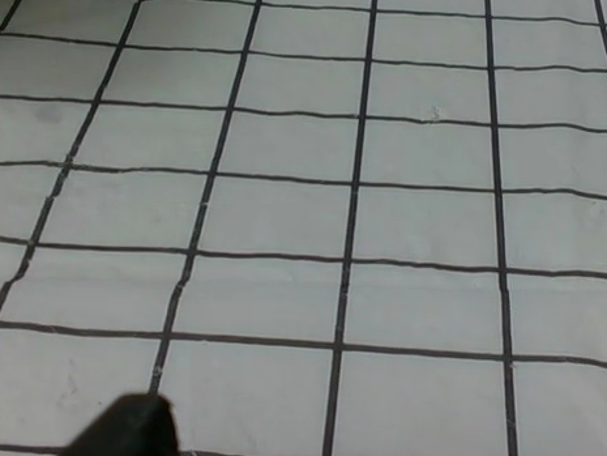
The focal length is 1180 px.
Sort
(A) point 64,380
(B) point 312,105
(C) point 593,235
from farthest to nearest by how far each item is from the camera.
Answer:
(B) point 312,105 > (C) point 593,235 > (A) point 64,380

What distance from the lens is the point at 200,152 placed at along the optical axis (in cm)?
41.0

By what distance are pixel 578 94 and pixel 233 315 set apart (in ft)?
0.568

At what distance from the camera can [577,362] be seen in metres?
0.329

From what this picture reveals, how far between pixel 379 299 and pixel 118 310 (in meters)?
0.075

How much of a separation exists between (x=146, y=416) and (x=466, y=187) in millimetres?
295

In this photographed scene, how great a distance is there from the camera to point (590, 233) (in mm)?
375

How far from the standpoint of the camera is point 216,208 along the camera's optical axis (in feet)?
1.267

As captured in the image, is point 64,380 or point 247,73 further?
point 247,73

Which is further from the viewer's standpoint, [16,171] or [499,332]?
[16,171]

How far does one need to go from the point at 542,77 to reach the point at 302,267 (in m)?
0.144

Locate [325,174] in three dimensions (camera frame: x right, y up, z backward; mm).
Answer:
(7, 18, -400)

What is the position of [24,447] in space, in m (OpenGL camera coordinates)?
(-0.070, -0.055, -0.309)

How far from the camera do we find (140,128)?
0.422 meters

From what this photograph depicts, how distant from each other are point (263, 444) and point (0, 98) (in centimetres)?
19.1

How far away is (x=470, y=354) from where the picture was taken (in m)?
0.333

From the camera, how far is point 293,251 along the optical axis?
36.9cm

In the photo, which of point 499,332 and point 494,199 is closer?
point 499,332

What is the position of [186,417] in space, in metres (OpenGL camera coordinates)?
(-0.030, -0.049, -0.317)

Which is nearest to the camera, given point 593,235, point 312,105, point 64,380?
point 64,380

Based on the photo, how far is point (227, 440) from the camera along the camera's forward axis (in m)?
0.310

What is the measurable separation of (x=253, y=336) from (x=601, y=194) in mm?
131

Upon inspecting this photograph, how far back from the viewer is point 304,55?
46.3 cm
